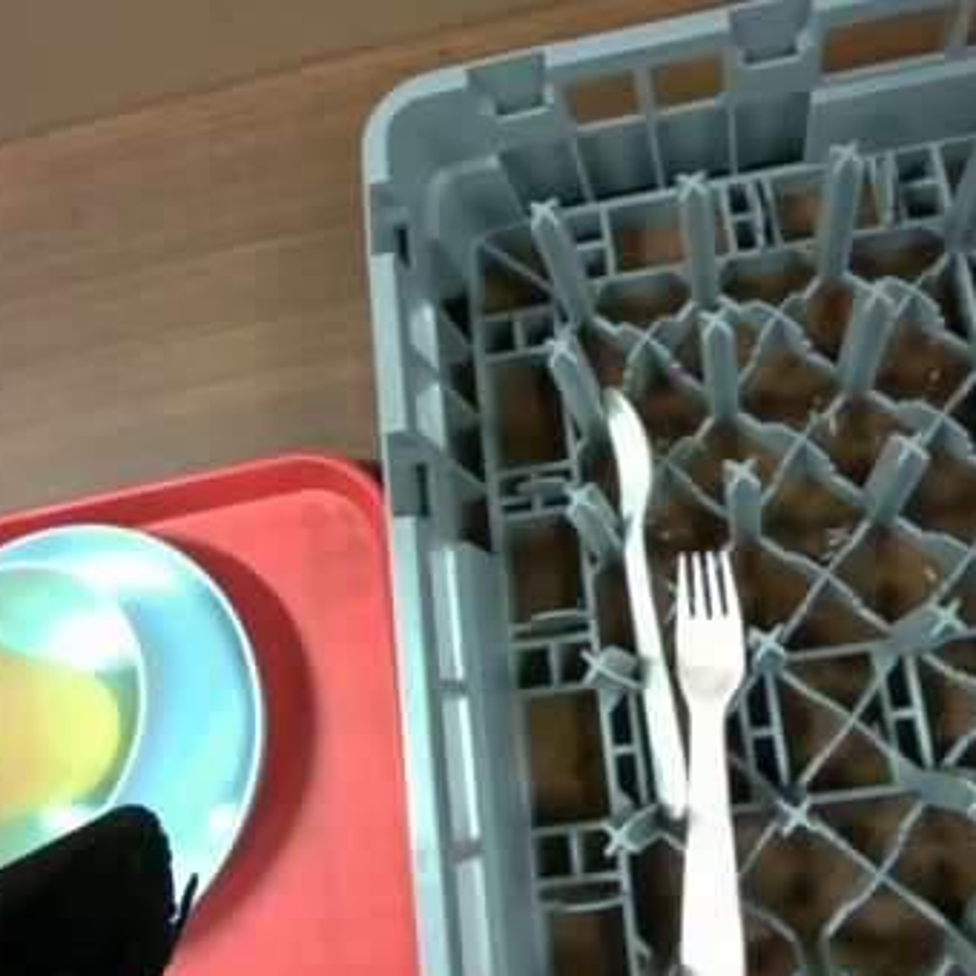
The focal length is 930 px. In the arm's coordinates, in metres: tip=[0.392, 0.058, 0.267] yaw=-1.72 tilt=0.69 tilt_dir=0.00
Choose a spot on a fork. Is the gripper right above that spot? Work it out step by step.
Fork: at (704, 750)
Going straight down, the gripper lands at: (701, 785)
Offset right in the picture ≈ 0.001 m
Offset up in the picture ≈ 0.012 m
Picture right, in the arm's axes = (cos(yaw), sin(yaw)) = (cos(-1.72), sin(-1.72)) = (-0.149, -0.989)
Picture up, in the arm's axes = (-sin(yaw), cos(yaw)) = (0.989, -0.149)
Move = offset right × picture right + offset up × picture up = 0.001 × (-0.149, -0.989) + 0.012 × (0.989, -0.149) = (0.012, -0.003) m
New position = tip + move = (0.392, 0.058) + (0.012, -0.003) = (0.404, 0.055) m
Distance to move = √(0.012² + (-0.003)²) = 0.012 m
Lined up (within 0.02 m)? 0.012 < 0.02, so yes
